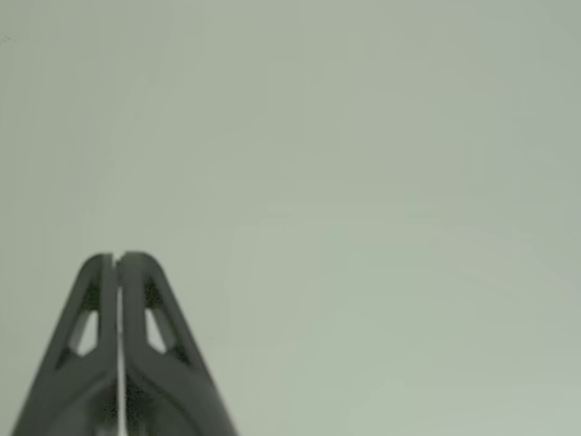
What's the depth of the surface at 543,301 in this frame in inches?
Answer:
34.9 in
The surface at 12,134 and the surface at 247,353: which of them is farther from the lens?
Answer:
the surface at 247,353
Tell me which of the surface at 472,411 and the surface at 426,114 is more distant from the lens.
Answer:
the surface at 472,411
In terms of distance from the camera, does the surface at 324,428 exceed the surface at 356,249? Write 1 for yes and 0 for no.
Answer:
1
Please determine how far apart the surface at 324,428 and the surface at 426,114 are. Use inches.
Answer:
19.0 in
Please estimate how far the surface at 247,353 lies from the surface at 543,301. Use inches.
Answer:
14.5 in
